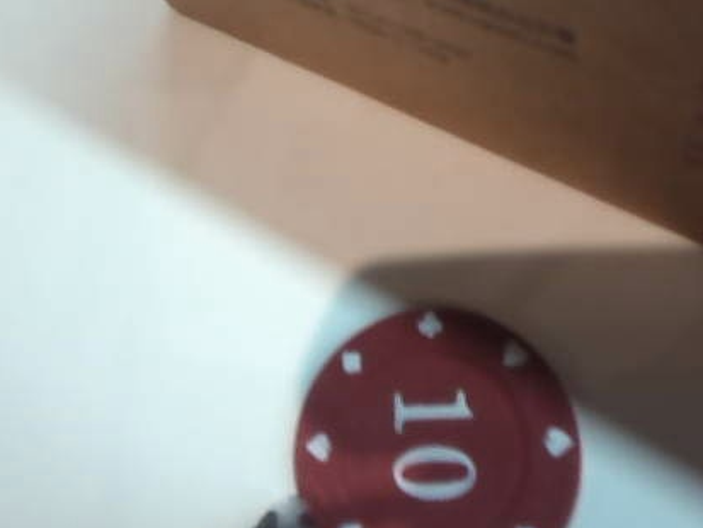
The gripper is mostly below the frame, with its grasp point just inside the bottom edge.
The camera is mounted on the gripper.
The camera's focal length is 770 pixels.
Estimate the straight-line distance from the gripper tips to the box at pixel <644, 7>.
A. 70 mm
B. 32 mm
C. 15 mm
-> A
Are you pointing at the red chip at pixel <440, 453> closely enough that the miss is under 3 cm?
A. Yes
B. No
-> A
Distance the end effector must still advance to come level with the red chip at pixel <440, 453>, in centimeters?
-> 0.9 cm
